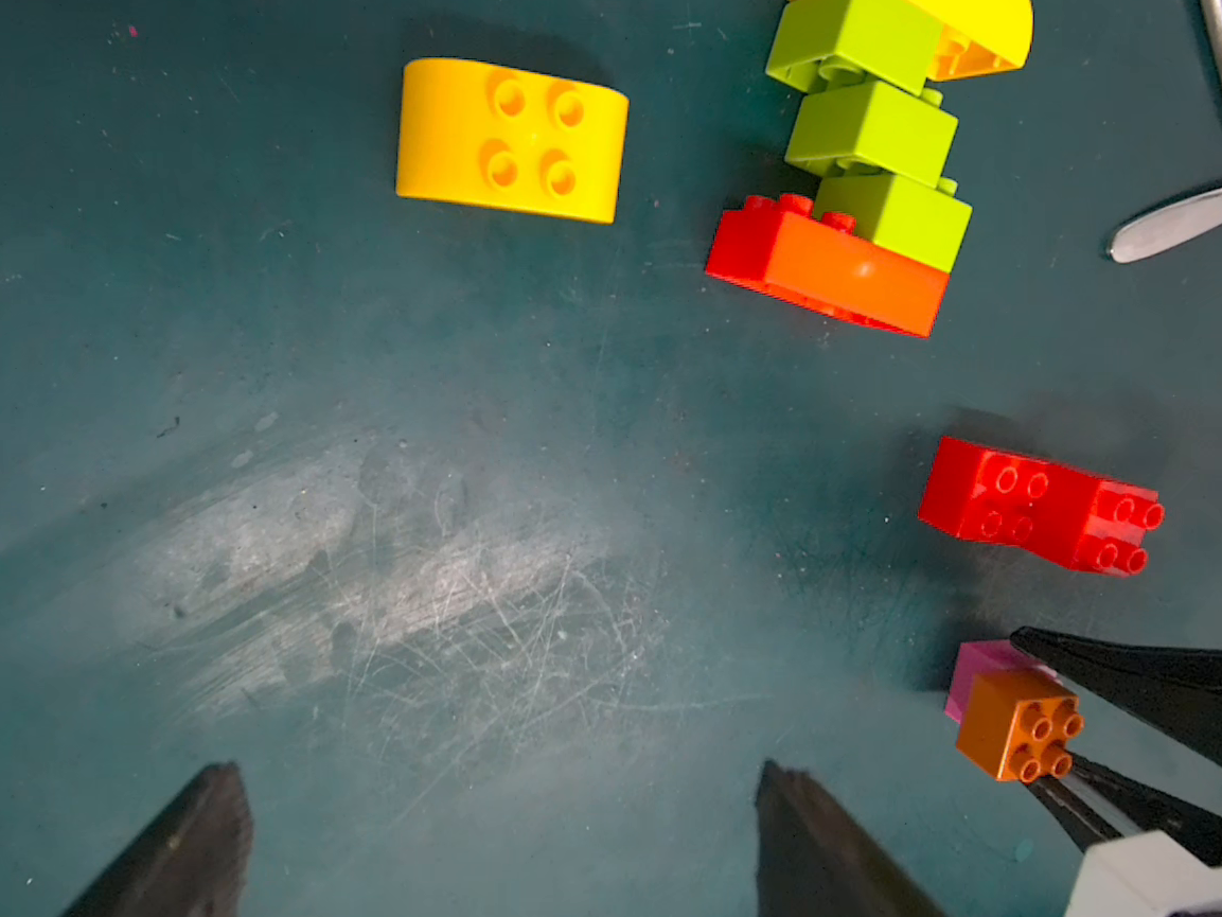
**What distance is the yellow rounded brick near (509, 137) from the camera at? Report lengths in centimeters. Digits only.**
18.2

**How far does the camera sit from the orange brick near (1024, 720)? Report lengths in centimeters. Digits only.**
26.1

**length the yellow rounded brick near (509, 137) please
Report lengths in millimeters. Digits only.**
59

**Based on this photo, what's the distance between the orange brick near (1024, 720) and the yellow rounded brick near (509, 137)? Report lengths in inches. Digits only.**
10.5

